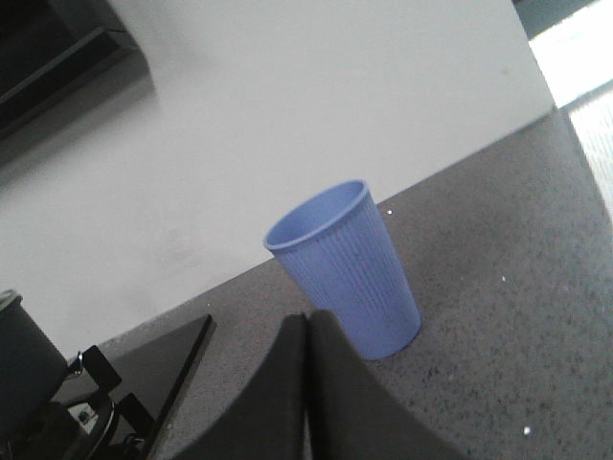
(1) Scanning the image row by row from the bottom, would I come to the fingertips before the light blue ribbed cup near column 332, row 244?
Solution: Yes.
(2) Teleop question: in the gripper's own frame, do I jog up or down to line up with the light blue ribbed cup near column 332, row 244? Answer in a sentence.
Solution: For pointing at the light blue ribbed cup near column 332, row 244, the required vertical shift in the end effector's frame is down.
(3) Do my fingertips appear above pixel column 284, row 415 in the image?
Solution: Yes.
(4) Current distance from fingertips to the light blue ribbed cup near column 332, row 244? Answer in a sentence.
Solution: The separation between the fingertips and the light blue ribbed cup near column 332, row 244 measures 17.2cm.
